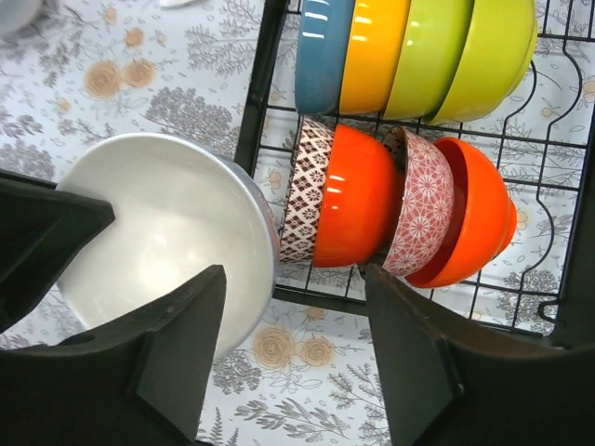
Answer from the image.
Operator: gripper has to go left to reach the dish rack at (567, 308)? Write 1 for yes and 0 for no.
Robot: 0
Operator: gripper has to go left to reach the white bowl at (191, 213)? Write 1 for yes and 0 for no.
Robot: 1
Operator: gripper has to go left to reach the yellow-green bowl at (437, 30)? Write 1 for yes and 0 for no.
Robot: 0
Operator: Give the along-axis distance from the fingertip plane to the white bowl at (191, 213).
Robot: around 0.065 metres
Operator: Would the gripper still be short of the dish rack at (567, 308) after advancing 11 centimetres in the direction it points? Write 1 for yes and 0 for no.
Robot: 0
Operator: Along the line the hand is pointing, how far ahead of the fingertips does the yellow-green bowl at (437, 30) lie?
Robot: around 0.161 metres
